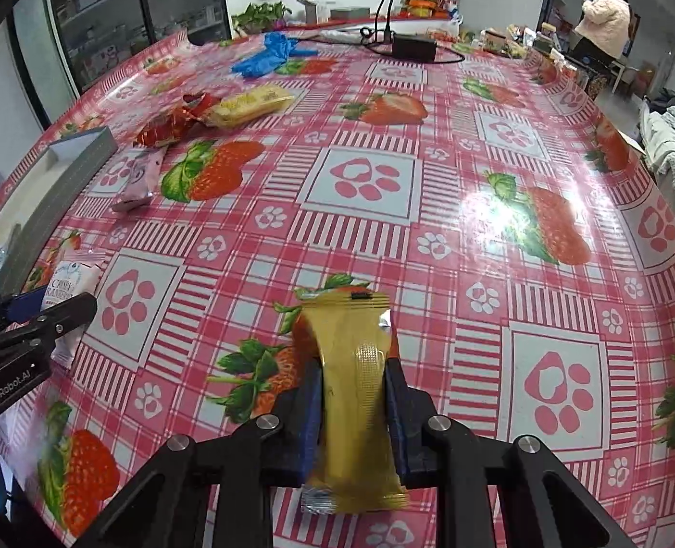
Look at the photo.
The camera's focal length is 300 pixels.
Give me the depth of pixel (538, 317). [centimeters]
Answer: 13.3 cm.
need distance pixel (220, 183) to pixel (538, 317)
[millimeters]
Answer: 224 mm.
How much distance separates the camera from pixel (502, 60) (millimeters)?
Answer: 396 mm.
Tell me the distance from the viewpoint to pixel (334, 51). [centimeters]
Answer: 38.1 cm.
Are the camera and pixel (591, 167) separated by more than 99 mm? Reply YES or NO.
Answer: YES.
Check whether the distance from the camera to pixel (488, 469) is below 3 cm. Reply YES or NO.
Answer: NO.
